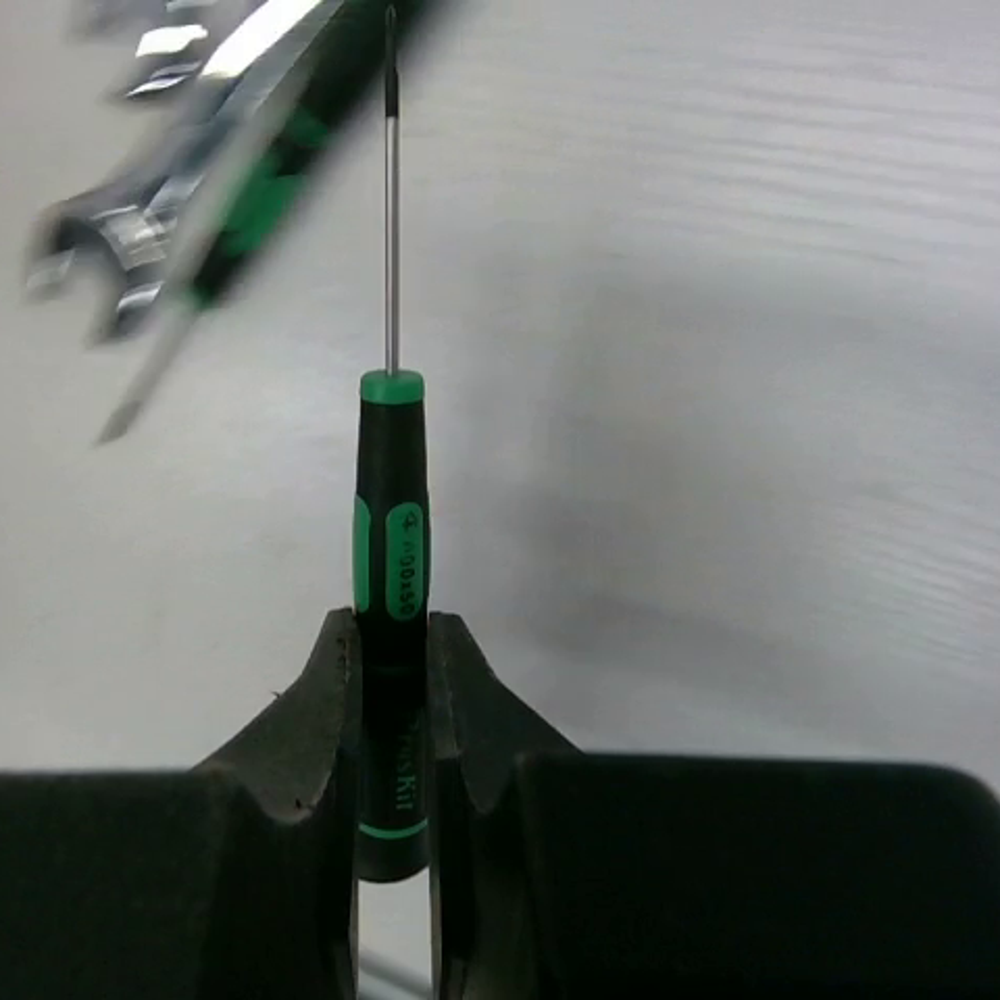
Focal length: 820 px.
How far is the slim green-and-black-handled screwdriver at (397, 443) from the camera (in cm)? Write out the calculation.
True size ≈ 1.0 cm
Opposite edges: (359, 443), (423, 443)
Size in pixels = 423 − 359 = 64 px
Depth = focal length × true size ÷ size in pixels = 820 × 1.0 ÷ 64 = 12.8 cm
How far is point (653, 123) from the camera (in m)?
0.165
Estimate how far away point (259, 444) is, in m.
0.221
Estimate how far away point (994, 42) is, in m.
0.141
